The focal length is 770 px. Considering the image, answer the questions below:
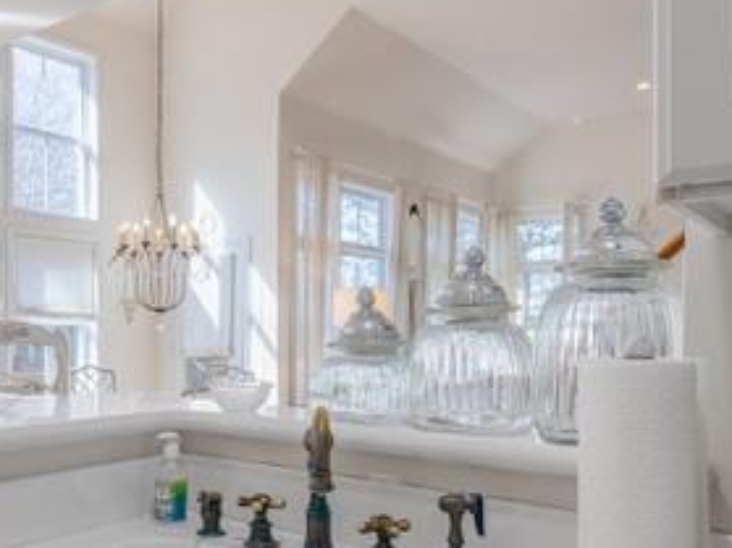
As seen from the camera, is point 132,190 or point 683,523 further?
point 132,190

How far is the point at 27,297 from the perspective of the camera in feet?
16.0

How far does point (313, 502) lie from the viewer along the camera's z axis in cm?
111

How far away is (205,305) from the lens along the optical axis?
545 cm

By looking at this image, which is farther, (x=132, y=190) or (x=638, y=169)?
(x=638, y=169)

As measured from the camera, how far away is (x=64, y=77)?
5401 millimetres

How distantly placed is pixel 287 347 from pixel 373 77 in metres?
2.02

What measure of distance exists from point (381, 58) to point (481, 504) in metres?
4.93

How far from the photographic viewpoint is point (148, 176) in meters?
5.82

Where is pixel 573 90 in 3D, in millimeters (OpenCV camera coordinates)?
(1556, -1423, 6838)

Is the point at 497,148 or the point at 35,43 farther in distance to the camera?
the point at 497,148

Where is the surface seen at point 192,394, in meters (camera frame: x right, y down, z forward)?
(-0.41, 0.29, 1.77)

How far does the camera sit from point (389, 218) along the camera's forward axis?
6464 mm

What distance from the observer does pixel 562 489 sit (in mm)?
1031

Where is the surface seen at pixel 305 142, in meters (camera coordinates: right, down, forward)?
(-0.45, -0.89, 5.46)

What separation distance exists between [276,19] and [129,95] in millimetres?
1298

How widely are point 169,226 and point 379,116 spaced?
182 cm

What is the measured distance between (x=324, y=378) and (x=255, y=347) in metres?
3.92

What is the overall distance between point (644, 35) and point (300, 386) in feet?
10.3

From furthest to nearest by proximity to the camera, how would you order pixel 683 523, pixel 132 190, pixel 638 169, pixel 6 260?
pixel 638 169 > pixel 132 190 > pixel 6 260 > pixel 683 523

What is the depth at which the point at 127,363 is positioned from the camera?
5.58 meters

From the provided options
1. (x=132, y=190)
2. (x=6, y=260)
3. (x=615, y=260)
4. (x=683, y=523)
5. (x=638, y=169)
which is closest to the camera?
(x=683, y=523)

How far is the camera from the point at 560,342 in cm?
113
